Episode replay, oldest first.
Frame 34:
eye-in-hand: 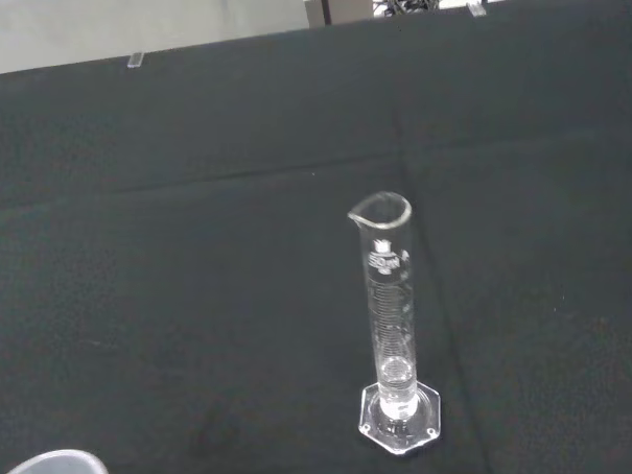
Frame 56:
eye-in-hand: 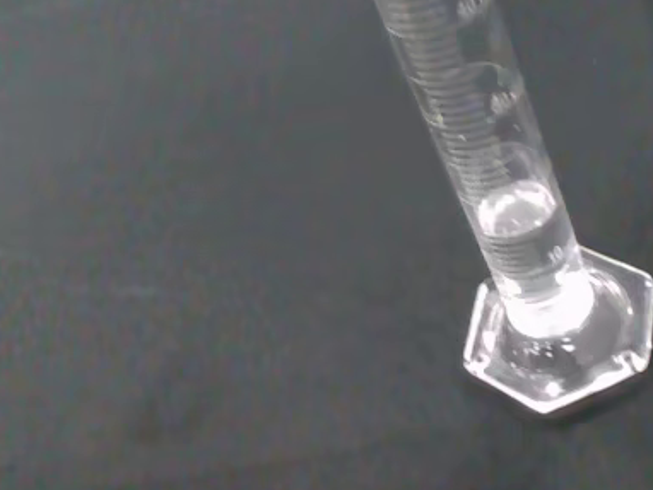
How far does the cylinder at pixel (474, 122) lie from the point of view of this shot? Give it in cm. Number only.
25.1
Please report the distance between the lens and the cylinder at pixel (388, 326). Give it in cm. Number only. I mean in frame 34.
37.5
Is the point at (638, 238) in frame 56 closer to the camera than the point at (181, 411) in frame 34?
Yes.
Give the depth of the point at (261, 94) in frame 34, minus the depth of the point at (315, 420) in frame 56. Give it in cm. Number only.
48.7
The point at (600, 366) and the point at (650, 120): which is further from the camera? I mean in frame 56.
point at (650, 120)
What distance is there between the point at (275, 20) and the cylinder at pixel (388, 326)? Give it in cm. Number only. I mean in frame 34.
184.3
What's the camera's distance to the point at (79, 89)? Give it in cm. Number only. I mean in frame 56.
54.3
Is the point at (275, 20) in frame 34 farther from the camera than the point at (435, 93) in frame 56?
Yes.
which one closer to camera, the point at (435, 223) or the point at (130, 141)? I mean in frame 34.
point at (435, 223)
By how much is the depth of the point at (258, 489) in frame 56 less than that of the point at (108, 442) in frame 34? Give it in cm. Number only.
15.2
